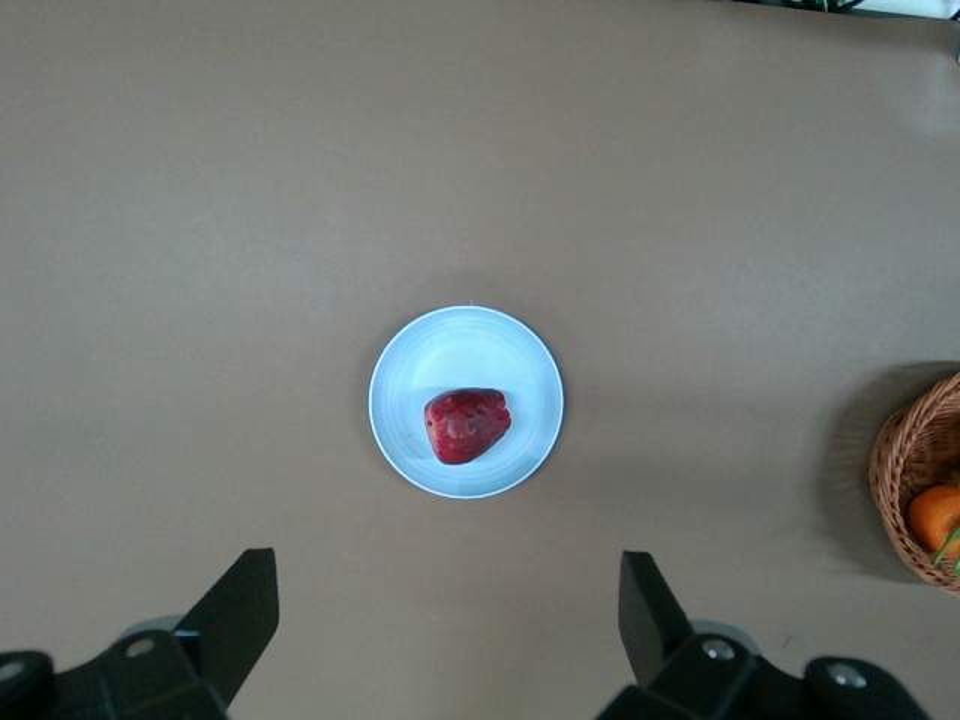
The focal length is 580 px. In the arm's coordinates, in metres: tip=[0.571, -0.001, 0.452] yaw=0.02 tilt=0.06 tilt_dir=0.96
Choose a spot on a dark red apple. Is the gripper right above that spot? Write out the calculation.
Dark red apple: at (468, 419)
Where the gripper would land: (459, 417)
Error right in the picture ~ 0.009 m
Error up in the picture ~ -0.002 m
Picture right, in the arm's axes = (cos(yaw), sin(yaw)) = (cos(0.02), sin(0.02)) = (1.000, 0.020)
Picture up, in the arm's axes = (-sin(yaw), cos(yaw)) = (-0.020, 1.000)
Move = error right * picture right + error up * picture up = 0.009 * (1.000, 0.020) + (-0.002) * (-0.020, 1.000) = (0.009, -0.002) m
Goal = tip + move = (0.571, -0.001) + (0.009, -0.002) = (0.580, -0.003) m
Distance to move = sqrt(0.009**2 + (-0.002)**2) = 0.009 m
Lined up (within 0.02 m)? 0.009 < 0.02, so yes
